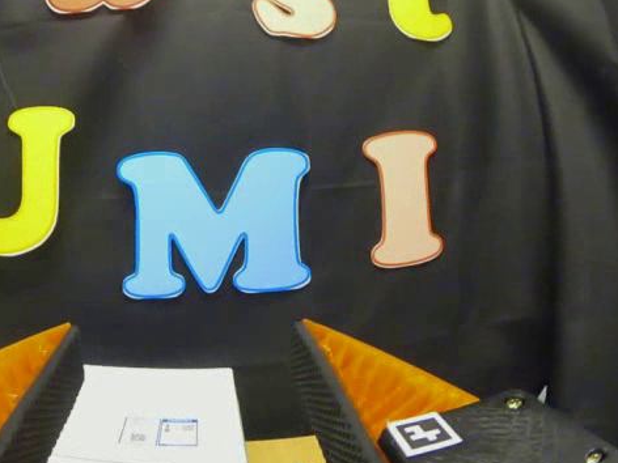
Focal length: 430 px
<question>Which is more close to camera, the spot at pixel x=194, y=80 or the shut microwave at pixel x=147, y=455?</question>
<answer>Should be the shut microwave at pixel x=147, y=455.</answer>
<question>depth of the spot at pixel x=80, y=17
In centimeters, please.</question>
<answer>Depth: 59.2 cm.</answer>
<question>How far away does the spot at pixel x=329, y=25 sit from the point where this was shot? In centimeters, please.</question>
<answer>It's 75.1 cm away.</answer>
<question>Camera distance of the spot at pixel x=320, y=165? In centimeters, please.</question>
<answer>Roughly 76.9 cm.</answer>
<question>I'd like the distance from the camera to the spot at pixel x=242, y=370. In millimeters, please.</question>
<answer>It's roughly 763 mm from the lens.</answer>
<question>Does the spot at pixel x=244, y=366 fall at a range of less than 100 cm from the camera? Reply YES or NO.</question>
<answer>YES</answer>
